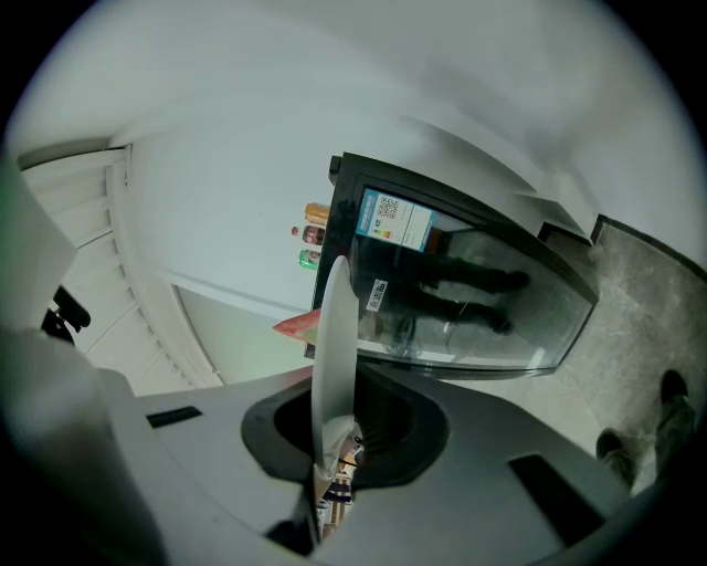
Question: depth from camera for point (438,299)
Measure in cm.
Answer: The distance between the lens and point (438,299) is 29.8 centimetres.

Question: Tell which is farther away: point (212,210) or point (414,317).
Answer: Between point (414,317) and point (212,210), the one that lies farther from the camera is point (212,210).

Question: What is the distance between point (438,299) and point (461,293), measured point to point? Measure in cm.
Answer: Measured point to point, point (438,299) and point (461,293) are 4.9 centimetres apart.

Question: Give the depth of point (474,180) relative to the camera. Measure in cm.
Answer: Looking through the camera, point (474,180) is about 49.0 centimetres away.

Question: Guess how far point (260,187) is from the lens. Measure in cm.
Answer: The distance from the camera to point (260,187) is 56.1 centimetres.

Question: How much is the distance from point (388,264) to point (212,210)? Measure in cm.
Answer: The distance of point (388,264) from point (212,210) is about 85.8 centimetres.

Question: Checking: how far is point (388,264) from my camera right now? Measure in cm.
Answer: The camera sees point (388,264) at a depth of 27.0 centimetres.

